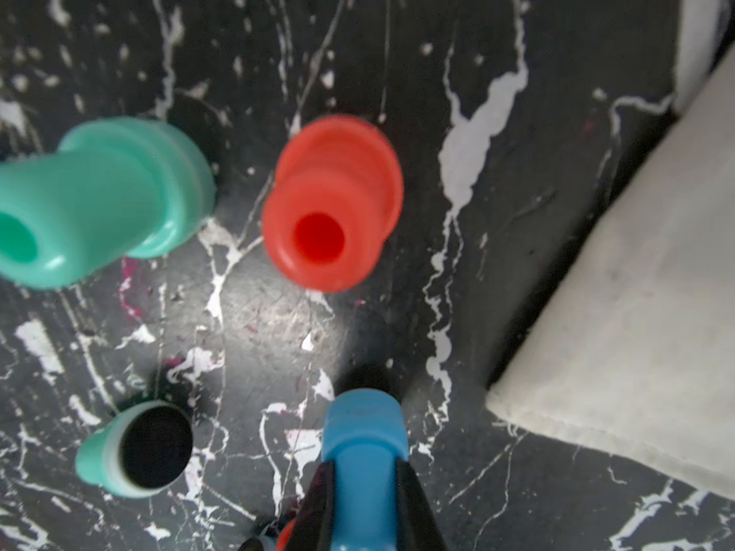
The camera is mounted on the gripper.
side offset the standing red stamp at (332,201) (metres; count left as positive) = +0.006
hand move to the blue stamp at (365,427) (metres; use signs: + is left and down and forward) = +0.002, -0.015, +0.005
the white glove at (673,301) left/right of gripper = right
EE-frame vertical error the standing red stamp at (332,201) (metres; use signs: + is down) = -0.079
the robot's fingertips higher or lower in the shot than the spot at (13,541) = higher
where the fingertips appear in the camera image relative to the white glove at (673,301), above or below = below
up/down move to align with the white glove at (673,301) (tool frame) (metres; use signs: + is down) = -0.048
